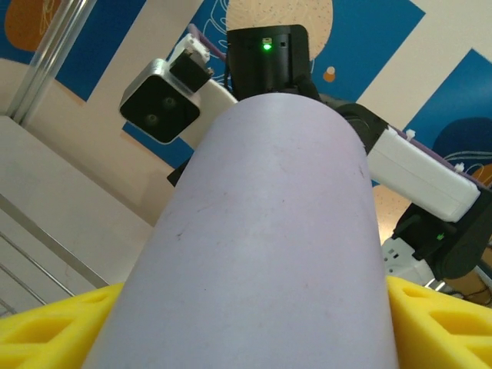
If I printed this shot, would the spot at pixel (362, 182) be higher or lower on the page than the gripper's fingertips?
higher
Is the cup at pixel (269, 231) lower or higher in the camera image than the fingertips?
higher
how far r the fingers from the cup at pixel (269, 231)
about 33mm
